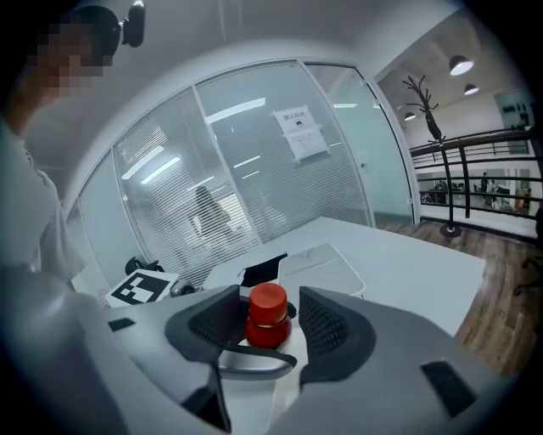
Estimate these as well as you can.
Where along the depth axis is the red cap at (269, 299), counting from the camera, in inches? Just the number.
3.2
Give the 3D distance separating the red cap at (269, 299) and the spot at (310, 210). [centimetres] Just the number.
98.2
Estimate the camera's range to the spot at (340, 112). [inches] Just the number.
45.1
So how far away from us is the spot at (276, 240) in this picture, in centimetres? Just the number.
94.6
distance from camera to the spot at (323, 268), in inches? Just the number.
12.5
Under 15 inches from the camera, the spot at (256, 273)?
no
